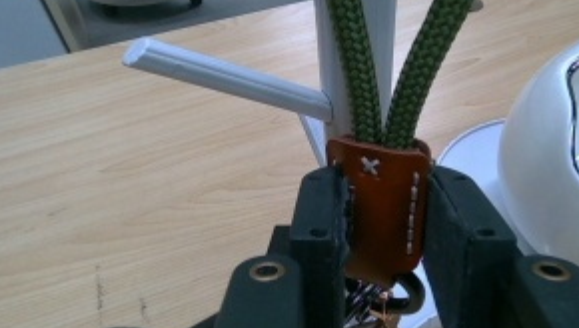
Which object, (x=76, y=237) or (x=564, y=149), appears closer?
(x=564, y=149)

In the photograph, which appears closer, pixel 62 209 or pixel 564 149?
pixel 564 149

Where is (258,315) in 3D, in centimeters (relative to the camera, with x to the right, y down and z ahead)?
(-0.4, 2.1, 6.2)

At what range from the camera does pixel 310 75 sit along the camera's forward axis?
0.385 metres

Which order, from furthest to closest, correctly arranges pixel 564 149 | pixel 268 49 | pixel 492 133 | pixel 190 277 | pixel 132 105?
1. pixel 268 49
2. pixel 132 105
3. pixel 492 133
4. pixel 190 277
5. pixel 564 149

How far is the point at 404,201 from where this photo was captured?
0.092m

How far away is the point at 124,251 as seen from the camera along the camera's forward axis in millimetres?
264

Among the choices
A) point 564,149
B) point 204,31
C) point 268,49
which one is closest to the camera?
point 564,149

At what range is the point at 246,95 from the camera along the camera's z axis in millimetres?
103

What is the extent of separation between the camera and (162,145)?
33.2cm

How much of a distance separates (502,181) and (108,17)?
6.605 feet

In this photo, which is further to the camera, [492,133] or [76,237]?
[492,133]

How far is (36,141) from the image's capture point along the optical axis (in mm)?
346

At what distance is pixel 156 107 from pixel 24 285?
0.542 feet

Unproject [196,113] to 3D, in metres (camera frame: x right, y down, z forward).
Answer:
(-0.073, -0.040, 0.357)

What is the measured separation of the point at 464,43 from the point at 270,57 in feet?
0.611

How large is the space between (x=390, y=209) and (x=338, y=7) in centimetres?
4.3

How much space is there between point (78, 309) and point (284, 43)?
294mm

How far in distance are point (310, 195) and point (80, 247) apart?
225 mm

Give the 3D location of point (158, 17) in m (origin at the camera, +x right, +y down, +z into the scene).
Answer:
(-0.538, -0.612, 1.902)

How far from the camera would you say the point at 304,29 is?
449mm

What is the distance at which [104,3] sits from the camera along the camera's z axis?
1854 millimetres

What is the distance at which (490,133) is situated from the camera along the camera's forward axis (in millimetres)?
296
